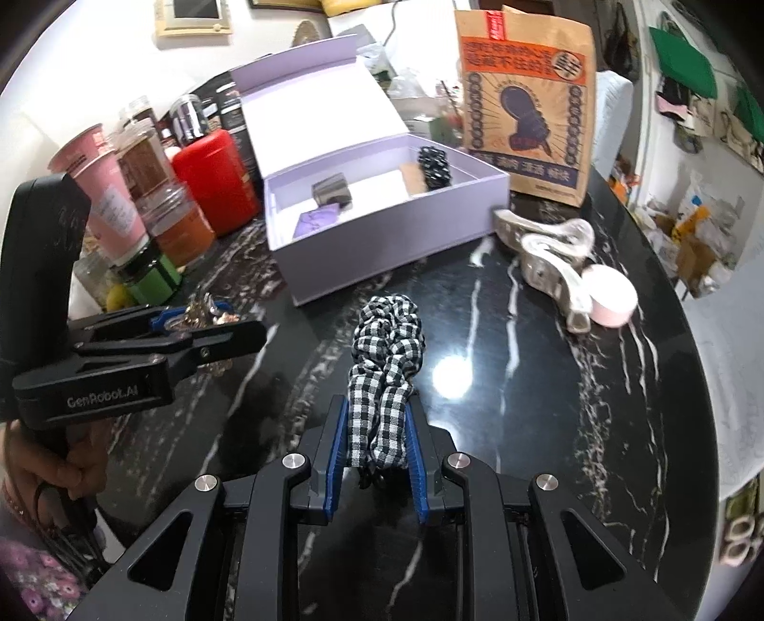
Where in 3D space is the black-and-white checked scrunchie, relative to the camera? Use the camera axes x right, y down, z forward and give the answer in mm.
(5, 6, 130)
Write the position of the purple card relative to the camera as x, y, z, in mm, using the axes x right, y down, z forward.
(-72, -117, 307)
